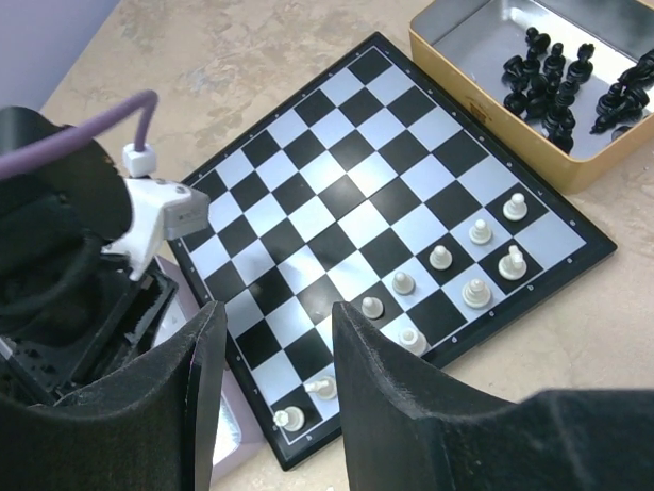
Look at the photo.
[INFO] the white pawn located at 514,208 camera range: 32.5 centimetres
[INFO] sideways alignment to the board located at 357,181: Right 6.5 centimetres
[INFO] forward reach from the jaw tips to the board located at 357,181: 21.7 centimetres
